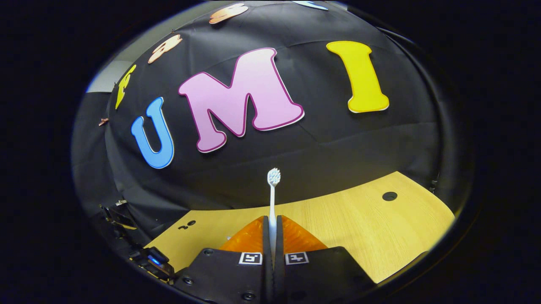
(1) Give me the range from the camera to point [276, 189].
1: 0.233 meters
2: 0.469 meters
3: 0.330 meters
4: 0.164 meters
Solution: 2
(2) Does the camera see point [331, 101] at a greater distance than point [205, 150]?
1: No
2: Yes
Solution: 1
(3) Along the viewing direction, how far away is point [185, 70]?
1: 2.348 meters
2: 1.223 meters
3: 0.637 meters
4: 0.332 meters
Solution: 4
(4) Tell me the distance from the camera to point [253, 98].
1: 0.352 meters
2: 1.856 meters
3: 1.066 meters
4: 0.612 meters
Solution: 1
